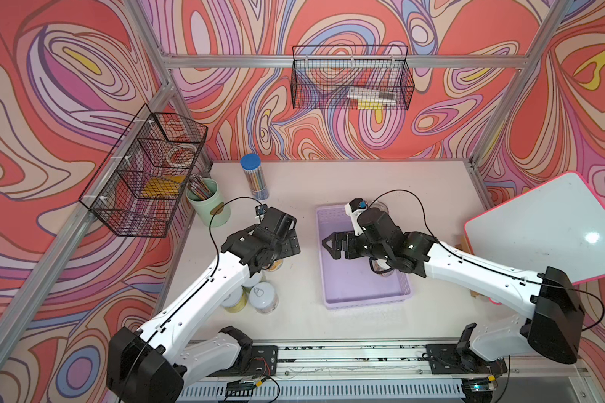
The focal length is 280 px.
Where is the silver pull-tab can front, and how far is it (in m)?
(263, 297), 0.810 m
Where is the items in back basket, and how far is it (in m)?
(368, 98), 0.922 m
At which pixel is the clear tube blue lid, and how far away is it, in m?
(251, 164), 0.929 m
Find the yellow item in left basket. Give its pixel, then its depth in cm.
(164, 186), 72.7 cm
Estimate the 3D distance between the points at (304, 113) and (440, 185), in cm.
62.7
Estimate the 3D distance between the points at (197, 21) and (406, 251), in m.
0.87
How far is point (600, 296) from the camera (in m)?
0.69
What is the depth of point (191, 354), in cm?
51.7
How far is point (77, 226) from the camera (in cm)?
58.7
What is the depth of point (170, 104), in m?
0.99
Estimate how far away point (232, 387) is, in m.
0.72
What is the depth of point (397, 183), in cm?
116.7
